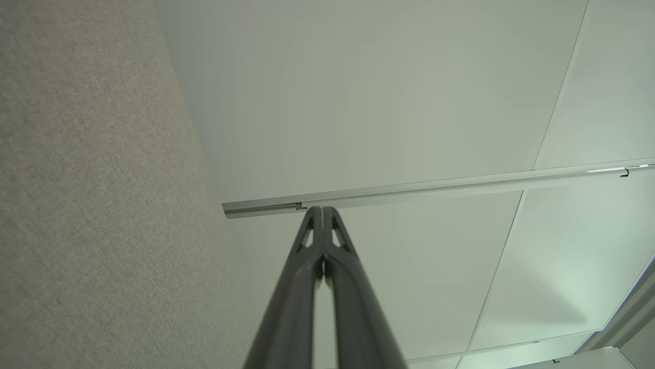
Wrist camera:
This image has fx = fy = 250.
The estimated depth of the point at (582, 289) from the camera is 122 cm.
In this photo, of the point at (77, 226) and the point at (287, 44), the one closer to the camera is the point at (77, 226).
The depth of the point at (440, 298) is 111 cm.
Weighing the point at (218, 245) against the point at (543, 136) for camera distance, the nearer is the point at (218, 245).
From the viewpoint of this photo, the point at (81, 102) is 17 cm away.
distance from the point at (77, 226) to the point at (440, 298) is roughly 125 cm
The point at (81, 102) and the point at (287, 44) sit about 50 cm from each other.
